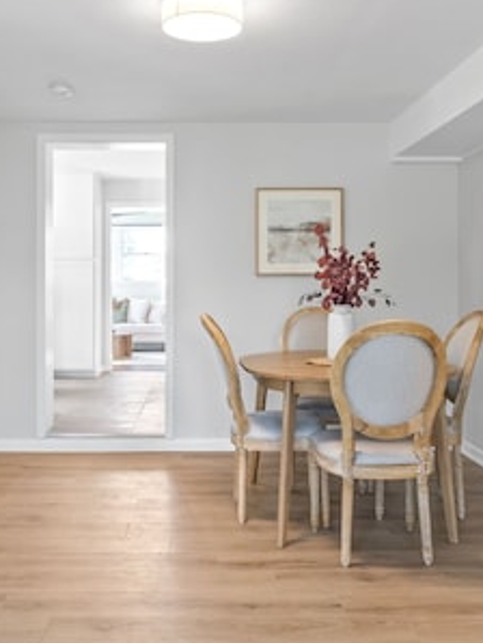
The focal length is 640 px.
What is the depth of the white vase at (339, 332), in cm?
326.4
